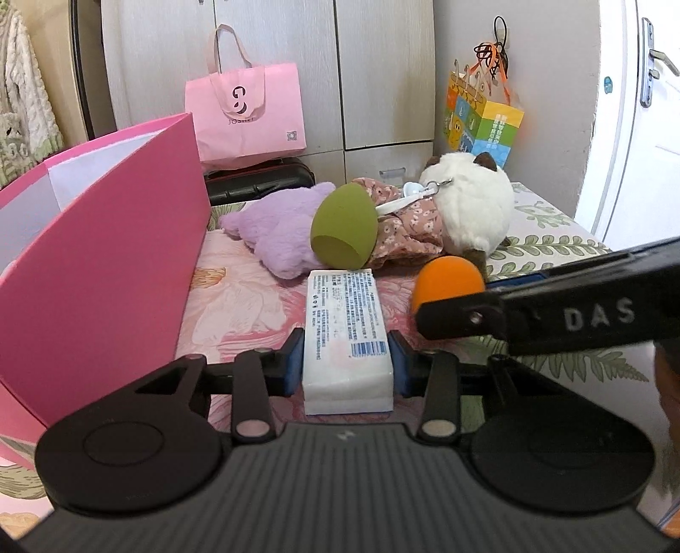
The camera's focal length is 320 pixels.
(1) How far is the spot at (172, 275) from where the picture was taken? In mm, please. Tell me briefly.
Solution: The depth of the spot at (172, 275) is 184mm.
(2) Who's closer to the camera, the spot at (364, 103) or the spot at (410, 322)? Use a full sentence.
Solution: Comparing the spot at (364, 103) and the spot at (410, 322), the smaller distance from the camera belongs to the spot at (410, 322).
(3) Is the spot at (135, 189) out past 110mm from the camera? Yes or no?
Solution: yes
(4) Assess if the spot at (171, 414) is at a larger distance from the camera than the spot at (100, 117). Yes or no?
Solution: no
(5) depth from camera for the spot at (94, 125)
In mm, please. Use a full sentence.
Solution: Looking through the camera, the spot at (94, 125) is about 769mm away.
